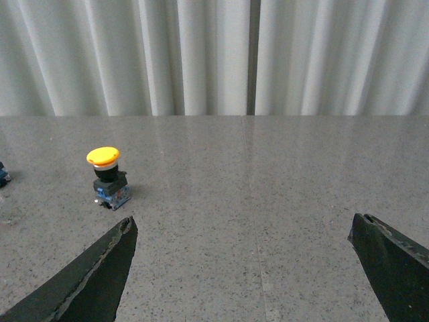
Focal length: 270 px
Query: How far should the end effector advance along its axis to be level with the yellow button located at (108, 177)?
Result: 20.1 centimetres
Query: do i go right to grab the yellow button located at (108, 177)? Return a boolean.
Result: false
